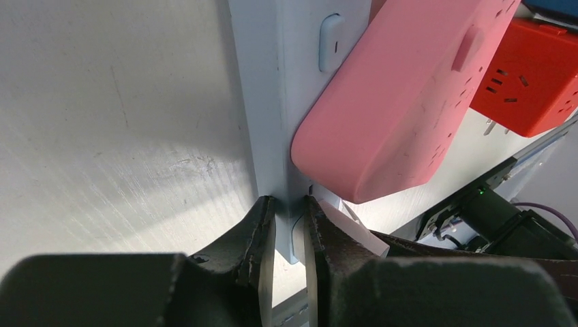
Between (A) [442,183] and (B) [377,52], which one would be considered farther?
(A) [442,183]

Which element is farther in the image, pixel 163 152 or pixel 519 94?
pixel 519 94

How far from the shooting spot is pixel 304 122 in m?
0.107

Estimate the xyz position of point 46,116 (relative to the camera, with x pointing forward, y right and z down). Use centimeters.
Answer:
(9.3, -7.9, -1.6)

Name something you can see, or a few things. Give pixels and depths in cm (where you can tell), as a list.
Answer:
- plug (347, 221)
- light blue socket strip (279, 102): 9.9 cm

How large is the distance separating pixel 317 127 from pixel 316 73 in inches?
0.71

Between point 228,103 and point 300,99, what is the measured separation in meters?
0.038

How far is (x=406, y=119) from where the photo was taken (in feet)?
0.333

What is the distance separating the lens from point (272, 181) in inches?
5.20

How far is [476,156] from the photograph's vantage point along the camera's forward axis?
34.8 centimetres

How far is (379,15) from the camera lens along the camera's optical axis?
9.9 centimetres

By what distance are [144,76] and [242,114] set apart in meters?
0.043

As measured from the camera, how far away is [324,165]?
105mm

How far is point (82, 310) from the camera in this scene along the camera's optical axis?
0.098 feet

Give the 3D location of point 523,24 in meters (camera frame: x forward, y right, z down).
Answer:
(0.175, 0.138, -0.084)

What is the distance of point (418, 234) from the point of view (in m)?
0.417

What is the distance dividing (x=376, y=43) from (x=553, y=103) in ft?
0.485

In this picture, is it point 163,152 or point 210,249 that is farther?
point 163,152
